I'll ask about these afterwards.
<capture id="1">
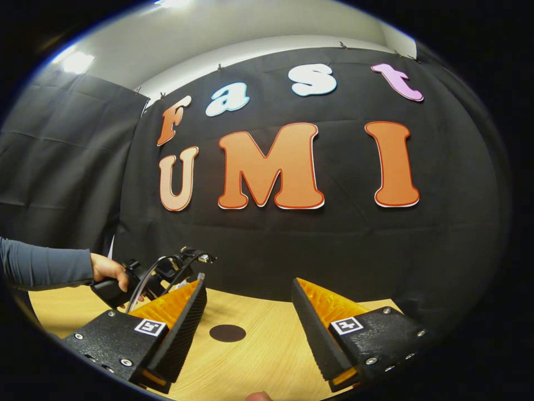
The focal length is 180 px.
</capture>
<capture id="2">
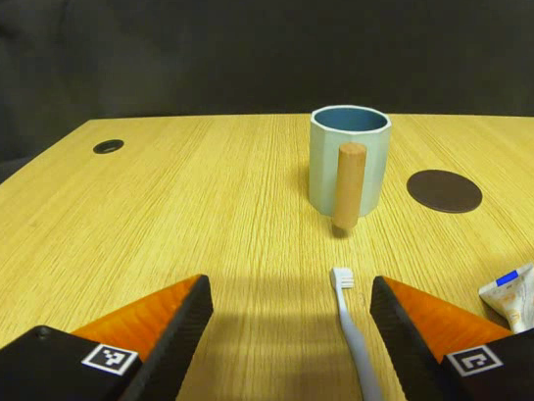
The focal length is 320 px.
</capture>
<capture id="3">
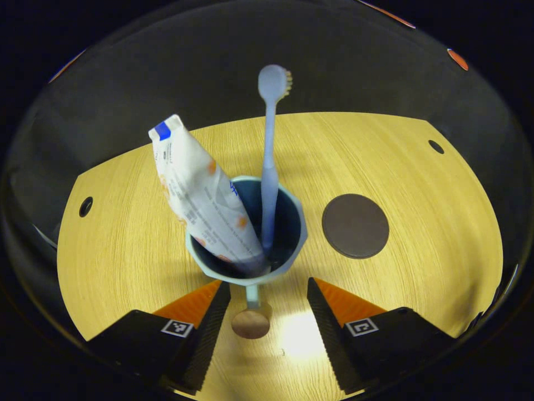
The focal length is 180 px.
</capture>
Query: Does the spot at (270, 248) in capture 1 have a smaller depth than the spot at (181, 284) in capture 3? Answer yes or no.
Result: no
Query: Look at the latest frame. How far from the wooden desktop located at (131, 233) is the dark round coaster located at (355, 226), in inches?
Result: about 12.8 in
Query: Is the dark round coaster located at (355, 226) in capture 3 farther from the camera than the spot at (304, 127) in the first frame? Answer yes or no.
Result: no
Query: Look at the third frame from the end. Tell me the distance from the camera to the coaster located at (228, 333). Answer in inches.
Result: about 12.3 in
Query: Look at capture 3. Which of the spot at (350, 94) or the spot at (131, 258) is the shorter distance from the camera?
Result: the spot at (131, 258)
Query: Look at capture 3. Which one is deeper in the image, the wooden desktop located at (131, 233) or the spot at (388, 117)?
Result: the spot at (388, 117)
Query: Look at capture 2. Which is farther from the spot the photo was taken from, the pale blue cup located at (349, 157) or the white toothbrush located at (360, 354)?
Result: the pale blue cup
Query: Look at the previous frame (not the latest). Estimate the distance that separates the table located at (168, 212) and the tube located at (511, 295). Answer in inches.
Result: about 13.9 in
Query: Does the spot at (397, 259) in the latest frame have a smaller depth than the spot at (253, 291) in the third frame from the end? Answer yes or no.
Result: yes
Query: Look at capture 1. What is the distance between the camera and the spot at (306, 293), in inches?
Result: about 4.5 in
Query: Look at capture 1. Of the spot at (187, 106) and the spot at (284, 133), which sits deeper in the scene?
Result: the spot at (187, 106)
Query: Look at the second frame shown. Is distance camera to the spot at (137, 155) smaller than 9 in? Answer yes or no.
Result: no
